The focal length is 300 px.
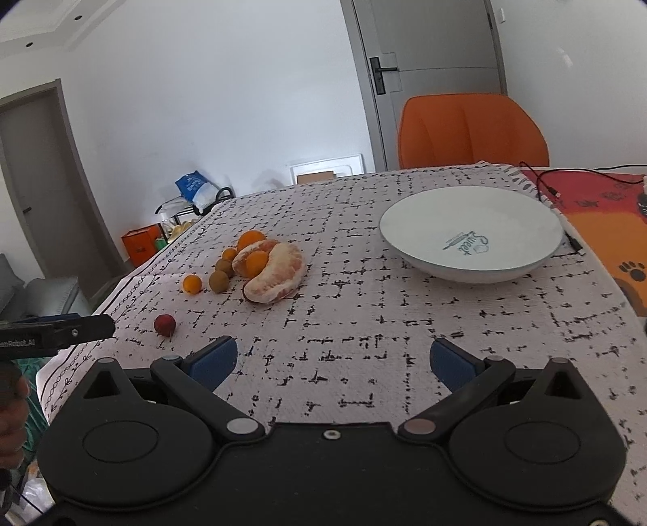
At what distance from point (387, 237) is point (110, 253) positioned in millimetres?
2896

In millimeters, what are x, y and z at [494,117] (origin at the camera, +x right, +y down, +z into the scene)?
(488, -452, 735)

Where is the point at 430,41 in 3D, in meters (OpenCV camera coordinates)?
(0.558, -1.282, 1.292)

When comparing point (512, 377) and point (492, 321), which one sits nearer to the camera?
point (512, 377)

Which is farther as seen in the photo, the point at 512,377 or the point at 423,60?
the point at 423,60

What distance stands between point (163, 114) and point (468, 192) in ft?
7.376

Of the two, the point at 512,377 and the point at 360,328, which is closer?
the point at 512,377

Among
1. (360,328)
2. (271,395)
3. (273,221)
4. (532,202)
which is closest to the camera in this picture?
(271,395)

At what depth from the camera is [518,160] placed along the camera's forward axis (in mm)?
723

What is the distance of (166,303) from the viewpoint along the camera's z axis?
0.346 m

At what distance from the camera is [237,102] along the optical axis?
1.684 m

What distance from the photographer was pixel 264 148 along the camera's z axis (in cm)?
183.6

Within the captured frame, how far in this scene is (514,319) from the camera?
0.703ft

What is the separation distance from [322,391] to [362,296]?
0.108m

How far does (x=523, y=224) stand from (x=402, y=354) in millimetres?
223

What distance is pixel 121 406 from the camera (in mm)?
53

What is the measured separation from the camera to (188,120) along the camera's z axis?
1780 mm

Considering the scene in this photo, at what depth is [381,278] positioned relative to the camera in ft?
0.994

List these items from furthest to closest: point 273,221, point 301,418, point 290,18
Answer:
point 290,18
point 273,221
point 301,418

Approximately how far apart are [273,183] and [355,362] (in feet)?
6.208

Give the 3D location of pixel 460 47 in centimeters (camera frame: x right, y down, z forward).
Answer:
(73.5, -126.2, 127.2)

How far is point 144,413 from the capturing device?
53mm

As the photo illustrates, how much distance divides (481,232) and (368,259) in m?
0.142
